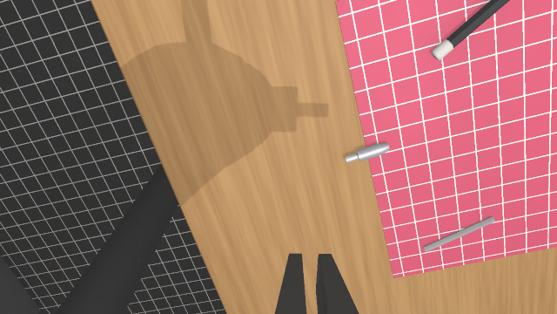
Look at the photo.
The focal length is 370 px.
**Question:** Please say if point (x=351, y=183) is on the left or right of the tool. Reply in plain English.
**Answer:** Right, judging by the image.

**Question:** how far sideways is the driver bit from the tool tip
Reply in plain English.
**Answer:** I'd say 153 mm right.

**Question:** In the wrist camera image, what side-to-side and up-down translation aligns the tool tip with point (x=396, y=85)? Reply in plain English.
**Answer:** Roughly 78 mm right and 20 mm up.

